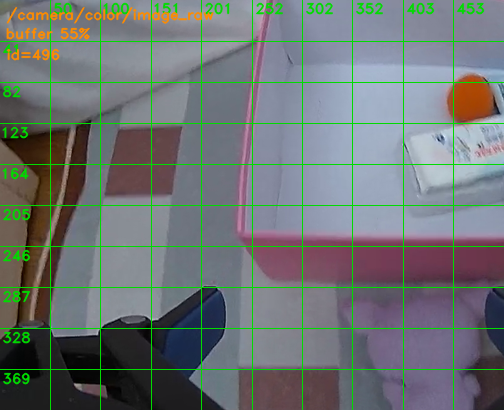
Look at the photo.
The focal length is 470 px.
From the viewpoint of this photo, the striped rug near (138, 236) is 15in away.
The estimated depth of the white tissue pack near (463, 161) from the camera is 12in.
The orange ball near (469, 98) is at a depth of 13in.
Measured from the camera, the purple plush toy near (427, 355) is 11in away.
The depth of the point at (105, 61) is 15in.
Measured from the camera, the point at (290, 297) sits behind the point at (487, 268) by 3in.
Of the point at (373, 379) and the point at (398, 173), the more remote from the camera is the point at (398, 173).
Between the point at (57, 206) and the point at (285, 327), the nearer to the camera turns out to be the point at (285, 327).
